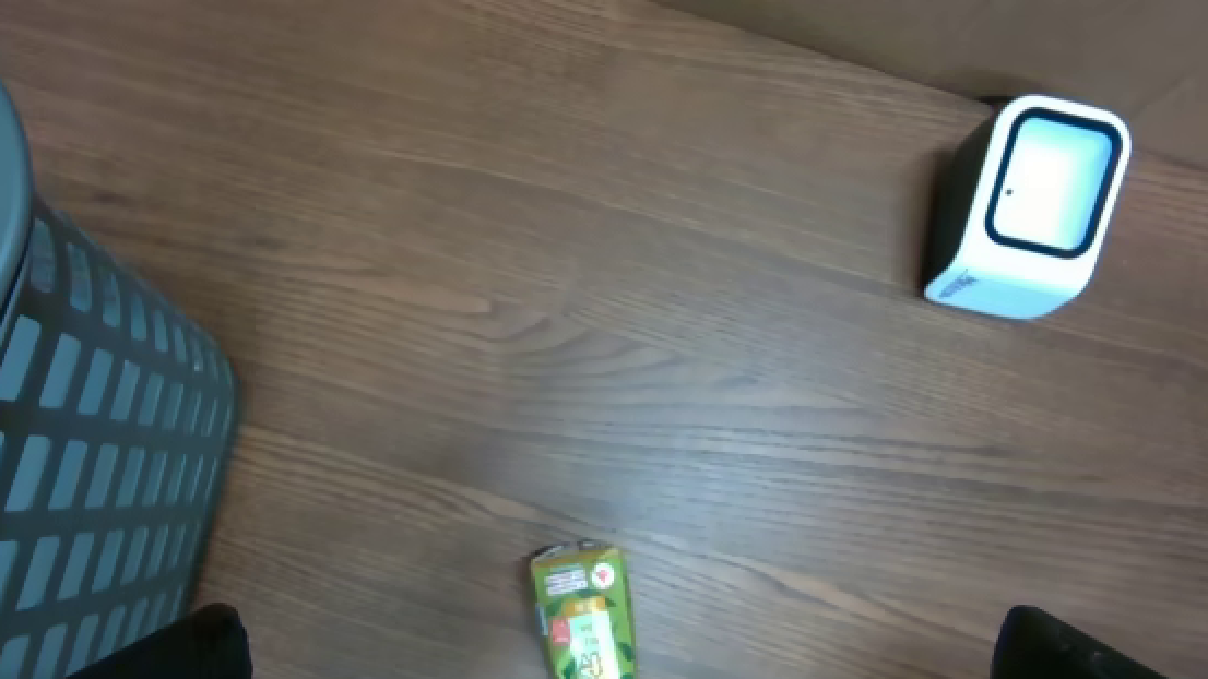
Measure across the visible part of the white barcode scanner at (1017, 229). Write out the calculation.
Physical span ≈ 13.9 cm
Edge pixels: (995, 315), (1053, 98)
Span in pixels = √((1053 − 995)² + (315 − 98)²) = 225 px
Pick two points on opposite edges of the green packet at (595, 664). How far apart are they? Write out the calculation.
Physical span ≈ 4.9 cm
Edge pixels: (550, 672), (634, 658)
Span in pixels = √((634 − 550)² + (672 − 658)²) = 85 px
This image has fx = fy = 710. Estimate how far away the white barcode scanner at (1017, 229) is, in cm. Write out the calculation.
Distance = focal length × physical span ÷ span in pixels = 710 × 13.9 ÷ 225 = 43.9 cm
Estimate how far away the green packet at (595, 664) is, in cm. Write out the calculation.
Distance = focal length × physical span ÷ span in pixels = 710 × 4.9 ÷ 85 = 40.9 cm
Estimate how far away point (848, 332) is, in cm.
49.5
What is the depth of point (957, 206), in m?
0.470
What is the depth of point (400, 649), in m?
0.440
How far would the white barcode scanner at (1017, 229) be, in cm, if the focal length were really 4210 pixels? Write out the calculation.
Distance = focal length × physical span ÷ span in pixels = 4210 × 13.9 ÷ 225 = 260.1 cm
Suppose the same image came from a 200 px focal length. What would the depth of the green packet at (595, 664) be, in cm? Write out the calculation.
Distance = focal length × physical span ÷ span in pixels = 200 × 4.9 ÷ 85 = 11.5 cm
